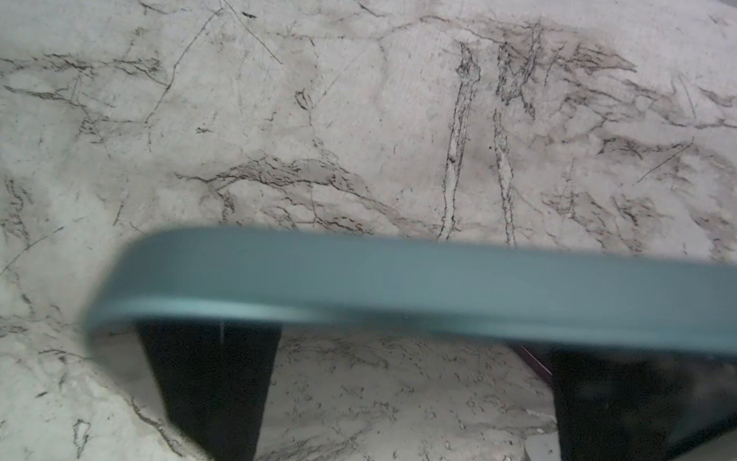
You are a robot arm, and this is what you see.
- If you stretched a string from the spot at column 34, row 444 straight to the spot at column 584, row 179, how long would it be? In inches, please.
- 12.2 inches
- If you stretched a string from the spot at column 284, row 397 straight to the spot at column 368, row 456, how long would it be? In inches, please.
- 1.9 inches
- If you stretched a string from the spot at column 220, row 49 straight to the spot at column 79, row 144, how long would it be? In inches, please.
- 3.6 inches
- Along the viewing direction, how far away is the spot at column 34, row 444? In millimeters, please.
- 188 millimeters
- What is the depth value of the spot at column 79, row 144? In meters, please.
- 0.226 meters
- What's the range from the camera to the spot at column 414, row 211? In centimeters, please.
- 20.9 centimeters
